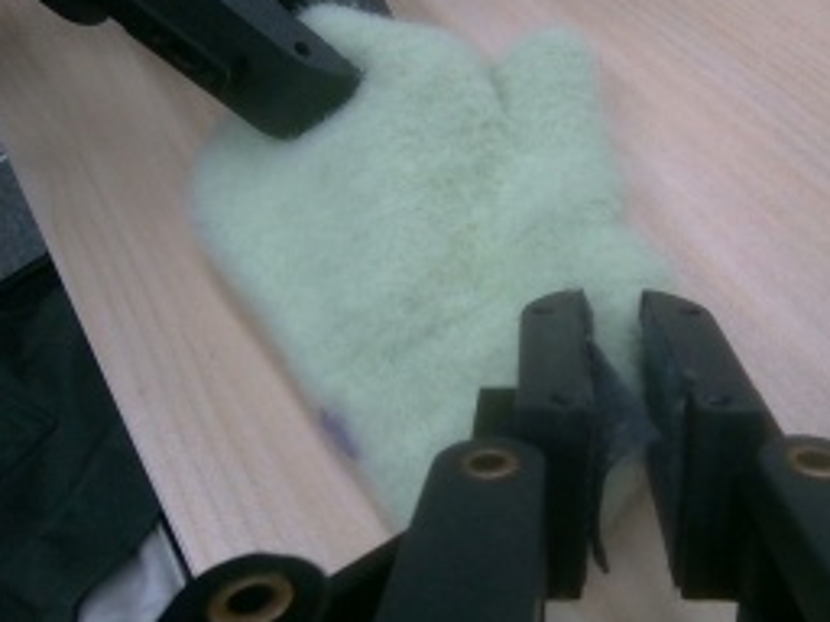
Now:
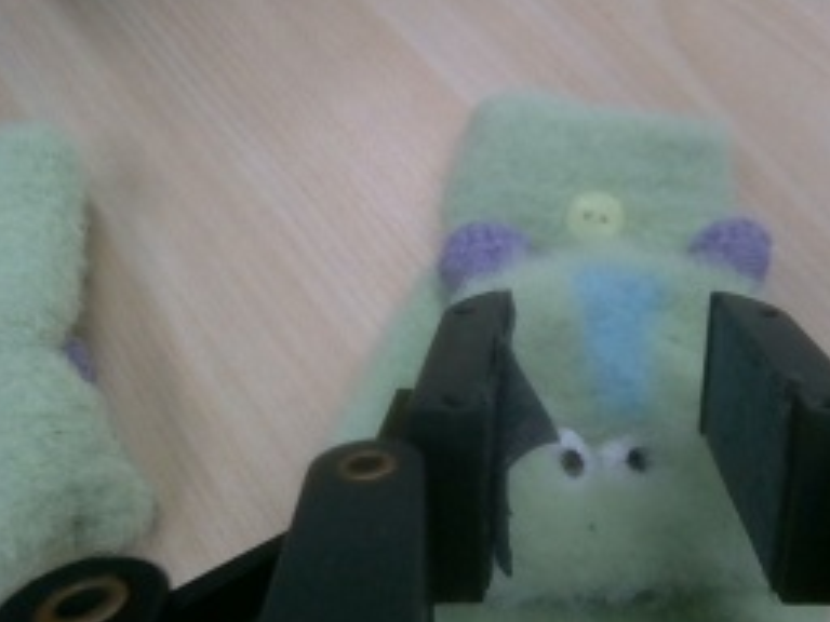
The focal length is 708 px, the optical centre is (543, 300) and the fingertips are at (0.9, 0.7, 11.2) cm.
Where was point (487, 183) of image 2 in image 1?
out of view
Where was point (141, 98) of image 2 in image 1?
[582, 19]
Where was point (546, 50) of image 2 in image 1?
out of view
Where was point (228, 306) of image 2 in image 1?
[732, 199]
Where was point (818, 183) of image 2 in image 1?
out of view
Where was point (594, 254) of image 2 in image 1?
out of view
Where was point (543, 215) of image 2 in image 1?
out of view
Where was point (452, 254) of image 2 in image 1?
out of view
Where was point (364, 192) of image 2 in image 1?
out of view
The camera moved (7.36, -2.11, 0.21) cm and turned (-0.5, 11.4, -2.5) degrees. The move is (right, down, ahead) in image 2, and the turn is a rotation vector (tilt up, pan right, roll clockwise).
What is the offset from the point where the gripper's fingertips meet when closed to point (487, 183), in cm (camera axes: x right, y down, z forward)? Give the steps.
Same point in image 1: out of view, so can't triangulate
Depth ≈ 13.7 cm
Right of the camera = (x - centre x) * depth / focal length = (487 - 543) * 13.7 / 708 = -1.1 cm
Down from the camera = (y - centre y) * depth / focal length = (183 - 300) * 13.7 / 708 = -2.3 cm
Offset = (right, down, depth) - fingertips = (-1.1, -2.3, 13.7) - (0.9, 0.7, 11.2) = (-2.0, -3.0, 2.5) cm
Between the fingers? no
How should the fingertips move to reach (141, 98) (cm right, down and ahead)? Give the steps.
Same point in image 1: (582, 19)
Lens distortion: small
Without the rotation = (582, 19) rotated by (0.5, -11.4, 2.5) degrees = (453, 9)
Shift in x = 453 - 141 = 312 px
Pixels from centre = 453 - 543 = -90 px
Depth = (focal length * move right - pixels from centre * move ahead) / shift = (708 * 7.36 - (-90) * 0.21) / 312 = (5210.88 - (-18.9)) / 312 = 5229.78 / 312 = 16.8 cm
Right of the camera = (x - centre x) * depth / focal length = (141 - 543) * 16.8 / 708 = -9.5 cm
Down from the camera = (y - centre y) * depth / focal length = (98 - 300) * 16.8 / 708 = -4.8 cm
Offset = (right, down, depth) - fingertips = (-9.5, -4.8, 16.8) - (0.9, 0.7, 11.2) = (-10.4, -5.5, 5.6) cm
Between the fingers? no
